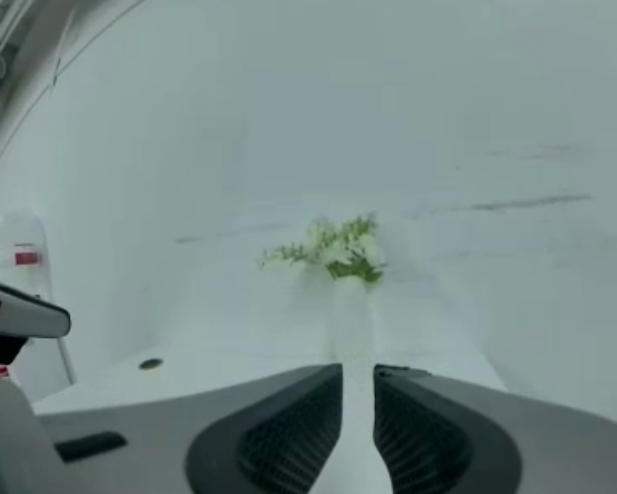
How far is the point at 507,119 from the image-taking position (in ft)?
1.287

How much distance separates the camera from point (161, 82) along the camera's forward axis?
708mm

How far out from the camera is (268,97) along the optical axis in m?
0.573

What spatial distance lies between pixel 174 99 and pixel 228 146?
0.295 metres

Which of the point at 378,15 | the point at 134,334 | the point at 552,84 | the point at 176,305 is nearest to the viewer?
the point at 552,84

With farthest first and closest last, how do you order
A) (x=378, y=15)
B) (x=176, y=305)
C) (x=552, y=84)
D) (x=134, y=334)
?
1. (x=134, y=334)
2. (x=176, y=305)
3. (x=378, y=15)
4. (x=552, y=84)

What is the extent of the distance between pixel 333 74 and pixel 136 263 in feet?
2.540

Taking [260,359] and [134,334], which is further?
[134,334]

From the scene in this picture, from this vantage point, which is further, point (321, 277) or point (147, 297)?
point (147, 297)

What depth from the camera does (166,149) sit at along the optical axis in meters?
0.687

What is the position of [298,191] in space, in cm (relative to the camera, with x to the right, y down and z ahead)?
(-2.4, -12.1, 54.9)

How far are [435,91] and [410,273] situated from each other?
398mm

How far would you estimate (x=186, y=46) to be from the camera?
26.66 inches

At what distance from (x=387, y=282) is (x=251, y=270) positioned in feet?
1.014

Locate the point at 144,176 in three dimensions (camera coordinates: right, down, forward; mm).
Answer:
(-511, -210, 721)

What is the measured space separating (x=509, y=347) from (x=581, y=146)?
0.479 meters

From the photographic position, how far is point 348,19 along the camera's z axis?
0.501m

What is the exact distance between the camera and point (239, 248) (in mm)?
602

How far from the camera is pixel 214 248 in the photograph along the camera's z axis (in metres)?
0.627

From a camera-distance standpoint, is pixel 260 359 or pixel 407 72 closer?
pixel 407 72

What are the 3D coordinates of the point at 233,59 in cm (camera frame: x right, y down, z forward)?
(-22.8, -51.6, 61.1)

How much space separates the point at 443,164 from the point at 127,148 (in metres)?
0.954

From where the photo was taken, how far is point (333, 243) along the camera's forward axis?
0.412 meters
